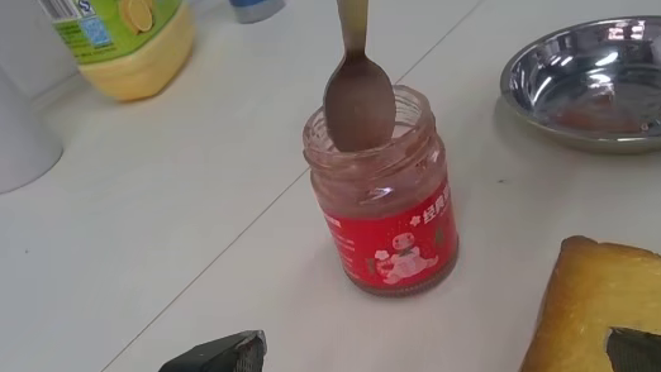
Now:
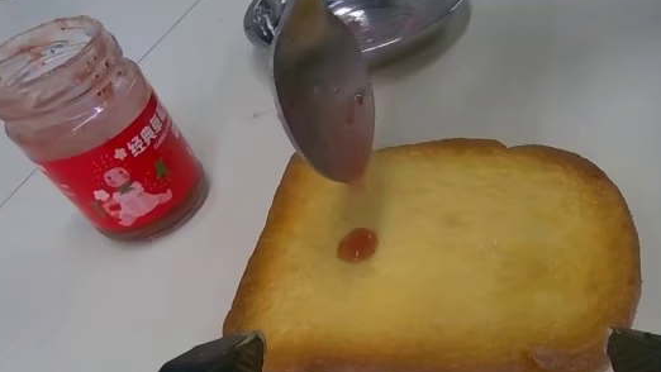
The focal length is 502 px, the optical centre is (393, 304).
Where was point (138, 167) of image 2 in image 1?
[422, 233]
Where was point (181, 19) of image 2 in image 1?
[417, 65]
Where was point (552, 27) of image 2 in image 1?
out of view
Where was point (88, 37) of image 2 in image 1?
[417, 111]
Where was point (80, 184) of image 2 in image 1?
[366, 242]
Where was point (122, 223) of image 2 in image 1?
[386, 281]
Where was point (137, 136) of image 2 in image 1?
[432, 204]
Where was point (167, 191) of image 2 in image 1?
[436, 256]
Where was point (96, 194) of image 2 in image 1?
[378, 253]
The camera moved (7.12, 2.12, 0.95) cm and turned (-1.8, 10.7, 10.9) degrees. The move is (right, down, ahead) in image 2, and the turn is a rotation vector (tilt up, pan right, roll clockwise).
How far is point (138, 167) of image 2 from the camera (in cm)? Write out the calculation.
In image 1: (422, 233)
Lens distortion: small
Without the rotation = (422, 233) rotated by (1.8, -10.7, -10.9) degrees = (313, 221)
Disparity in x = 313 - 138 = 175 px
Pixels from centre = 313 - 393 = -80 px
Depth = (focal length * move right - pixels from centre * move ahead) / disparity = (502 * 7.12 - (-80) * 0.95) / 175 = (3574.24 - (-76)) / 175 = 3650.24 / 175 = 20.9 cm
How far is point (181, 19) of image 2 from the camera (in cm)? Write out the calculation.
In image 1: (417, 65)
Lens distortion: too large to triangulate
Depth ~ 38.2 cm
